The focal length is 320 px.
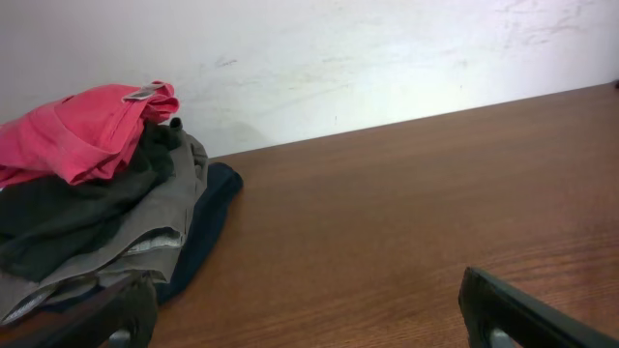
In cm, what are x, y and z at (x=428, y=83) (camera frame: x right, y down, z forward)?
(23.5, -18.0, 62.0)

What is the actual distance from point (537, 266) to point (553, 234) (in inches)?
2.25

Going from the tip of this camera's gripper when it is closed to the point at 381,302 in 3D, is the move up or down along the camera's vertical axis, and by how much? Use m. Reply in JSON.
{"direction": "down", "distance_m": 0.082}

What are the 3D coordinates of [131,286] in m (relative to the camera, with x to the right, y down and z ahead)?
(-0.048, 0.030, 0.083)

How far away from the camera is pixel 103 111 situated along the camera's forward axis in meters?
0.322

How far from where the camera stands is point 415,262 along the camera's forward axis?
0.320m

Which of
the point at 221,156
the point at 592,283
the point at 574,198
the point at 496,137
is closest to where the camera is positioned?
the point at 592,283

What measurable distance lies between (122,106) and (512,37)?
676 millimetres

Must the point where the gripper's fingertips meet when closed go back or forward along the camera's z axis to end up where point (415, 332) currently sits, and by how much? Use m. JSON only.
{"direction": "forward", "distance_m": 0.160}

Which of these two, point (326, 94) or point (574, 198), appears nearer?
point (574, 198)

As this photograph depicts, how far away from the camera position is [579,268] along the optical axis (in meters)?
0.287

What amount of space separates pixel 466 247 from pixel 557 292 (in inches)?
3.19

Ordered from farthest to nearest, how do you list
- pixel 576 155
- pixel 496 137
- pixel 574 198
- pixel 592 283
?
pixel 496 137 → pixel 576 155 → pixel 574 198 → pixel 592 283

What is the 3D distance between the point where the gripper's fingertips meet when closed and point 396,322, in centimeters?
20.7

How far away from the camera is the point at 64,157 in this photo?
0.290 metres

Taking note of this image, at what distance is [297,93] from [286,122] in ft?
0.196

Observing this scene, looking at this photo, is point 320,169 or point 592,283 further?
point 320,169

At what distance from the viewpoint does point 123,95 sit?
0.350 meters

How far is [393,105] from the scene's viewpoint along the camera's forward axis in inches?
24.81

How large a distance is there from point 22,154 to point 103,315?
337mm

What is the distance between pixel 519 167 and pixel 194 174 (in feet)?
1.475

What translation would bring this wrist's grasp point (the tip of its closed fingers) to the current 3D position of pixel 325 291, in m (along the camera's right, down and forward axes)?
(0.015, 0.079, 0.208)

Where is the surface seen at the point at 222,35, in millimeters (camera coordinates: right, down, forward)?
(-146, -233, 522)

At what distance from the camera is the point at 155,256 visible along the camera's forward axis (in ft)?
1.002

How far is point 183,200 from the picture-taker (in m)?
0.357

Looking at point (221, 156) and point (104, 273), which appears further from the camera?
point (221, 156)

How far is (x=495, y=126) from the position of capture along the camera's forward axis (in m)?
0.571
